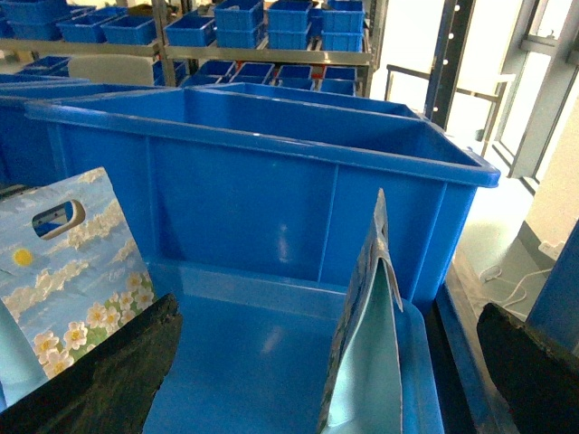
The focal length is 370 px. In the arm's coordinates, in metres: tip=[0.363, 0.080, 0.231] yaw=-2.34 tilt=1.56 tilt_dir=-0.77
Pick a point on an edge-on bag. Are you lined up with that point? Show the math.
Edge-on bag: pixel (371, 344)
Going straight down, the gripper lands: below the picture
Gap right in the picture ≈ 0.032 m
Gap up in the picture ≈ 0.071 m
Picture right, in the arm's axes = (cos(yaw), sin(yaw)) = (cos(-2.34), sin(-2.34)) = (-0.696, -0.718)
Picture up, in the arm's axes = (-sin(yaw), cos(yaw)) = (0.718, -0.696)
Move = gap right × picture right + gap up × picture up = 0.032 × (-0.696, -0.718) + 0.071 × (0.718, -0.696) = (0.029, -0.072) m
Goal = tip + move = (0.363, 0.080) + (0.029, -0.072) = (0.392, 0.008) m
Length of the move = √(0.029² + (-0.072)²) = 0.078 m
Lined up (within 0.02 m)? 0.078 ≥ 0.02, so no
